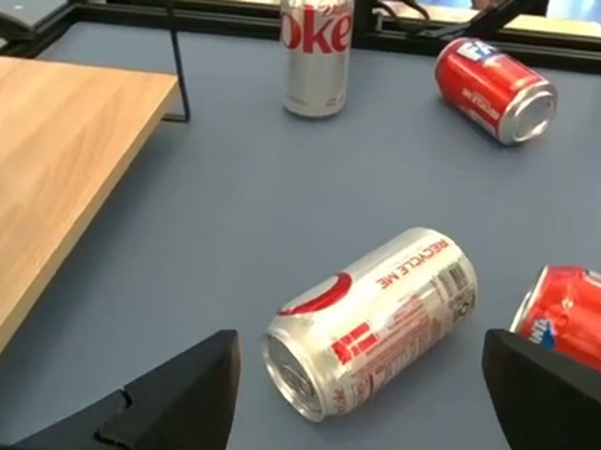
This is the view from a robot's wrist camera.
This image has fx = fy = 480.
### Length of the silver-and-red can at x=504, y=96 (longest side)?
0.126 meters

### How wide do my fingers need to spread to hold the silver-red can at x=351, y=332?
0.060 meters

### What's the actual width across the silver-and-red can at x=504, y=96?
0.066 meters

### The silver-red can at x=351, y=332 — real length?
0.127 meters

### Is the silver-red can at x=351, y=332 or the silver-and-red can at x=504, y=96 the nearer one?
The silver-red can

